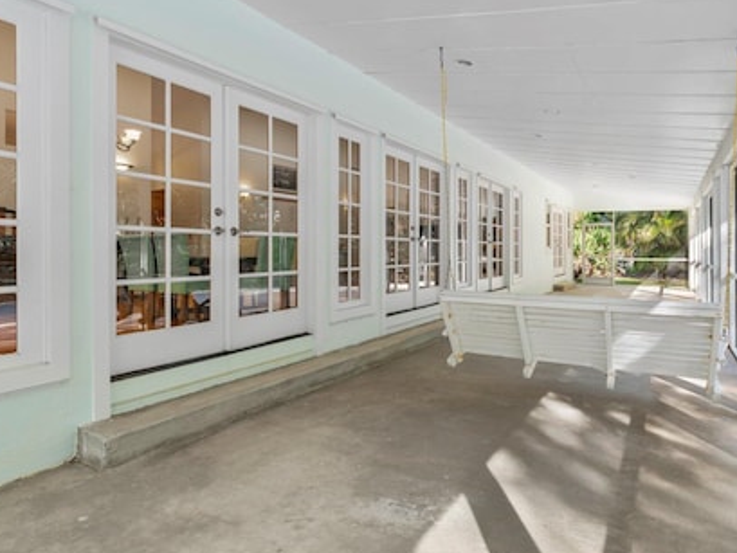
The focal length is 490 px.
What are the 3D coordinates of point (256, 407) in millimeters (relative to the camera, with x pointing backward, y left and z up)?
(-3446, 739, -881)

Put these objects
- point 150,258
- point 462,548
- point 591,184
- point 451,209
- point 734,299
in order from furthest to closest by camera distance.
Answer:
1. point 591,184
2. point 451,209
3. point 734,299
4. point 150,258
5. point 462,548

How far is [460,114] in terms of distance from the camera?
19.7 ft

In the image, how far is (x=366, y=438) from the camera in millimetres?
2977

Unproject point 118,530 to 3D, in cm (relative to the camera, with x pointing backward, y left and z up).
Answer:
(-207, 97, -100)

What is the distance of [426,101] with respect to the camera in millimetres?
5663

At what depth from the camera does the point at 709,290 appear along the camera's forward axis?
24.4ft

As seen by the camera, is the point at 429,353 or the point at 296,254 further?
the point at 429,353

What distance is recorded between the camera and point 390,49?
13.5 ft

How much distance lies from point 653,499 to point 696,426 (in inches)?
47.3

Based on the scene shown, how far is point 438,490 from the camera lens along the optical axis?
230 centimetres

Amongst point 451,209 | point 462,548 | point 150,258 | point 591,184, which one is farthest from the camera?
point 591,184

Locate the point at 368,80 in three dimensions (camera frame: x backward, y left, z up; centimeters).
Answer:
(-496, -2, 200)

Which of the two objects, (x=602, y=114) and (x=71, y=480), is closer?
(x=71, y=480)

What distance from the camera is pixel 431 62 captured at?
4.29 m

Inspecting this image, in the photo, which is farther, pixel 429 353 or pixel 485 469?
pixel 429 353

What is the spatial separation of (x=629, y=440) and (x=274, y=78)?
3505mm

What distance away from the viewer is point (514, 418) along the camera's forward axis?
324cm

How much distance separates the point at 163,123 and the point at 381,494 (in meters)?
2.54

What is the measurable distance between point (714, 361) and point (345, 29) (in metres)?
3.38

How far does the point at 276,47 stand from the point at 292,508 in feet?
10.6

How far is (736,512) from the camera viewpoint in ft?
6.66

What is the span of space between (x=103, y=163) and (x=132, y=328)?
991 mm
